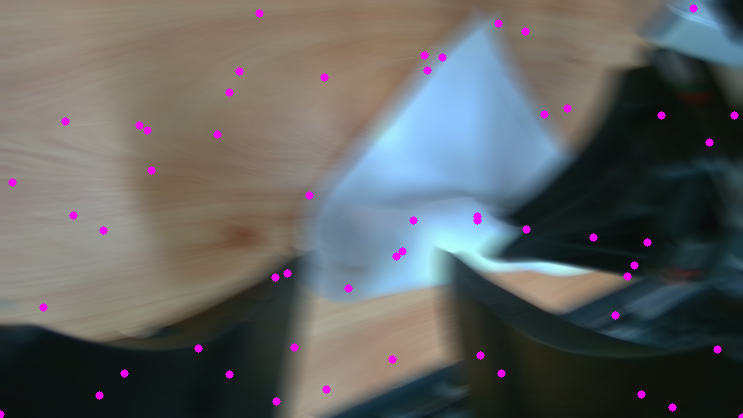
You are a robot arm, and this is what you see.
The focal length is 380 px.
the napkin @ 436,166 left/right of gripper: right
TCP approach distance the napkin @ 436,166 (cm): 8.5
